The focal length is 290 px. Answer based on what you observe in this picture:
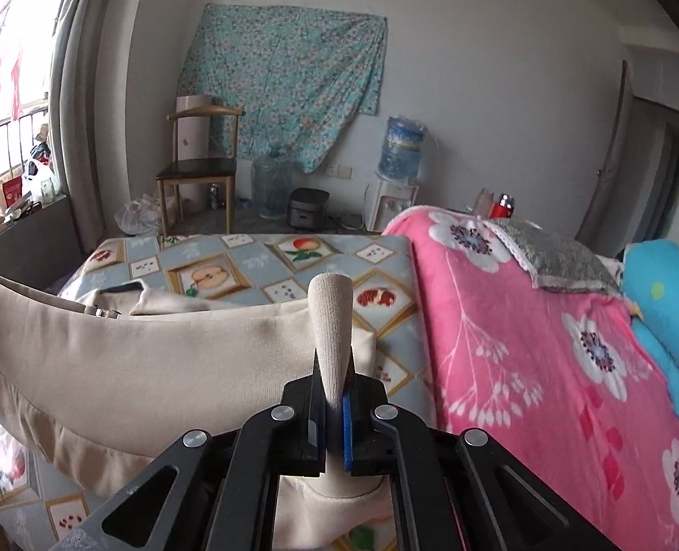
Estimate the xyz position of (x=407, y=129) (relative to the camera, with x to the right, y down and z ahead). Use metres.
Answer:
(0.403, -0.869, 1.518)

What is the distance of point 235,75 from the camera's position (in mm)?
1474

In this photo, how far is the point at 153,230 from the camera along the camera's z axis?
1425 mm

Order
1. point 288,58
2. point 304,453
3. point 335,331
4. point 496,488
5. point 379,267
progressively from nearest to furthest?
point 496,488 < point 304,453 < point 335,331 < point 379,267 < point 288,58

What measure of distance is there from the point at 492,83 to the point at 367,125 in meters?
0.979

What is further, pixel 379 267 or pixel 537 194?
pixel 537 194

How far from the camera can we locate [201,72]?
142.8 cm

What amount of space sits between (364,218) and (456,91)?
3.734ft

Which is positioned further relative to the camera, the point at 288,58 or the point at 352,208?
the point at 352,208

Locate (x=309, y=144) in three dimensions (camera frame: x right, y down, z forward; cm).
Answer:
(-19.7, -87.8, 177.5)

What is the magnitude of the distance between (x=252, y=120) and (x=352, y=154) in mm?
725

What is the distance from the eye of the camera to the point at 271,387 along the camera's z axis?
0.175m

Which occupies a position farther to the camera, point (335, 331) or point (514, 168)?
point (514, 168)

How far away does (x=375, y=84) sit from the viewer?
5.105 ft

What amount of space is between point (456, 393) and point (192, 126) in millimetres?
1905

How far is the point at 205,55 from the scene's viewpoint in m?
1.361

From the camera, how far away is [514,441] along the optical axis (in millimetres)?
257

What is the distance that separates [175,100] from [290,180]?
1.056 metres

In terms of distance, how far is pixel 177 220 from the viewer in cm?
156.3

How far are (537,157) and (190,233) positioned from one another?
251.0 centimetres

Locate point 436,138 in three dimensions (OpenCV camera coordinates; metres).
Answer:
(0.659, -0.934, 1.714)

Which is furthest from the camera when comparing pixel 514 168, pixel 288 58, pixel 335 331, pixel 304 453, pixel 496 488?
pixel 514 168

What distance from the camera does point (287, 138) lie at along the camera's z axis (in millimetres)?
1751
